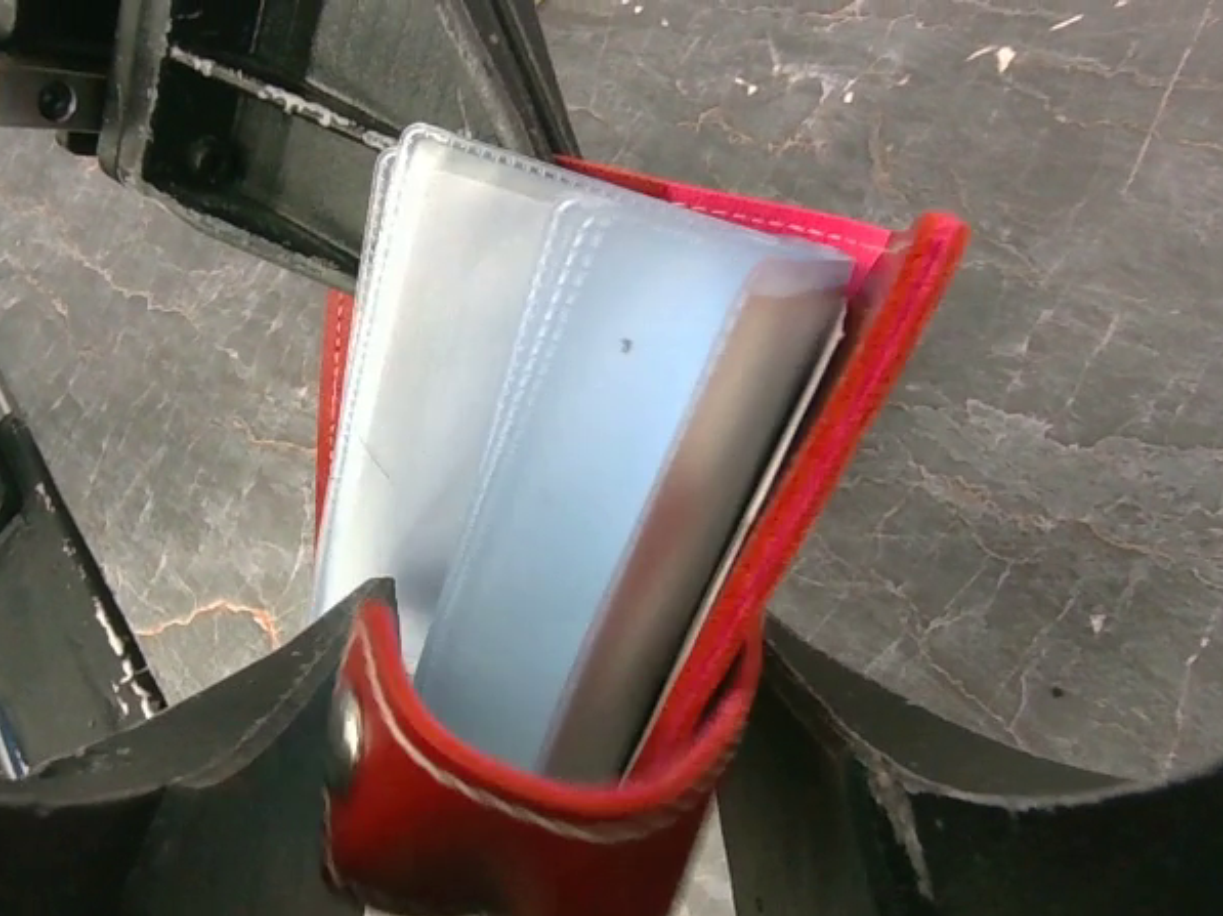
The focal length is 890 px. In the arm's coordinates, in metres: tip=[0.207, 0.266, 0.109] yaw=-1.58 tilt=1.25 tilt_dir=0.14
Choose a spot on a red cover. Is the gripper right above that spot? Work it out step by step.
Red cover: at (461, 839)
Where the gripper would land: (547, 594)
Offset right in the image ≈ 0.012 m, ignoring height (the point only appears left of the landing spot because of the viewpoint)
Offset up in the image ≈ -0.037 m
Image right, in the arm's axes = (cos(yaw), sin(yaw)) = (cos(-1.58), sin(-1.58)) = (-0.009, -1.000)
Image up, in the arm's axes = (-sin(yaw), cos(yaw)) = (1.000, -0.009)
Move = offset right × image right + offset up × image up = 0.012 × (-0.009, -1.000) + (-0.037) × (1.000, -0.009) = (-0.037, -0.012) m
Goal = tip + move = (0.207, 0.266) + (-0.037, -0.012) = (0.170, 0.254) m
Length of the move = √((-0.037)² + (-0.012)²) = 0.039 m
Lined up (within 0.02 m)? 0.039 ≥ 0.02, so no
